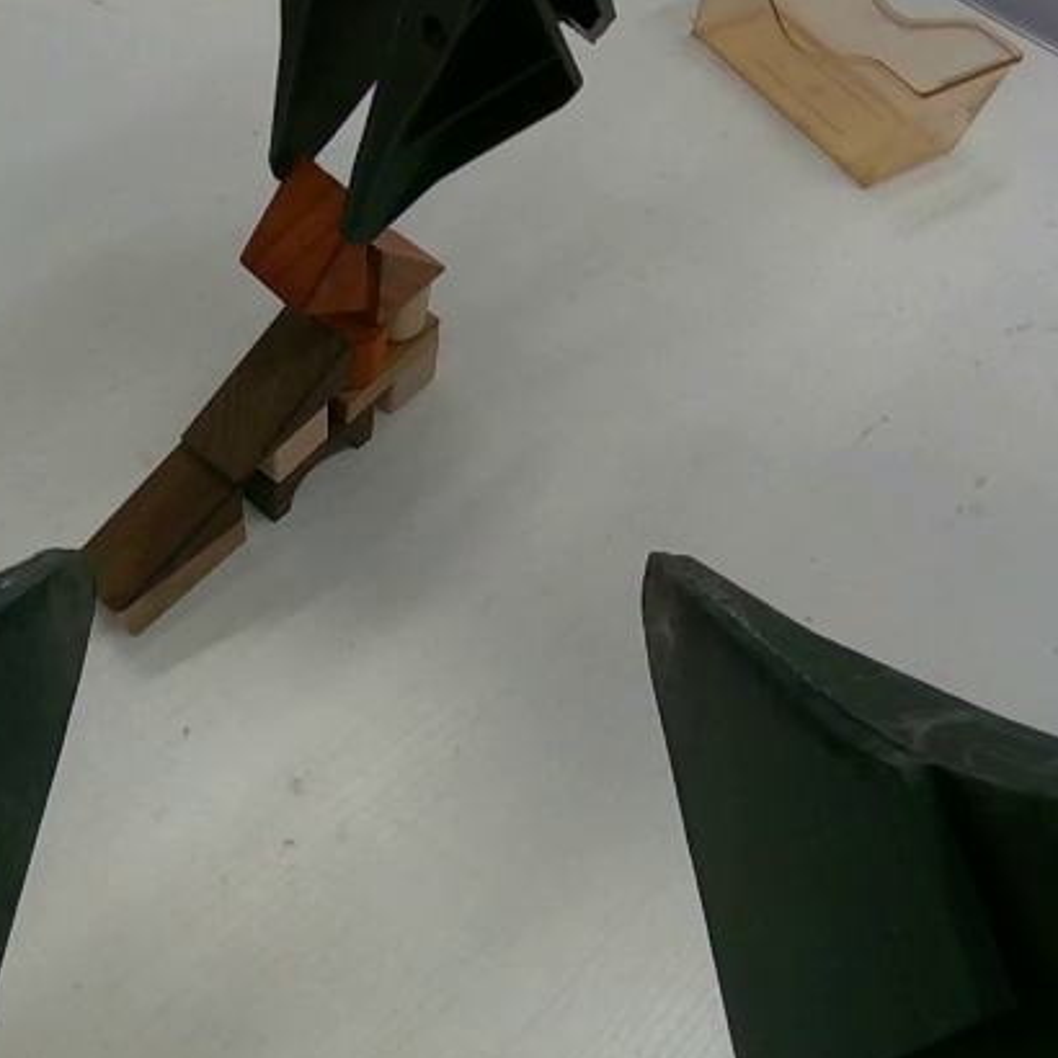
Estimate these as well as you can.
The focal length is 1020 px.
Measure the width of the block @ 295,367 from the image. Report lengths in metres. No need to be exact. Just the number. 0.03
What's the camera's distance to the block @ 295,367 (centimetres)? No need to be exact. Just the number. 36
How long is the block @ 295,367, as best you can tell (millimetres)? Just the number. 64
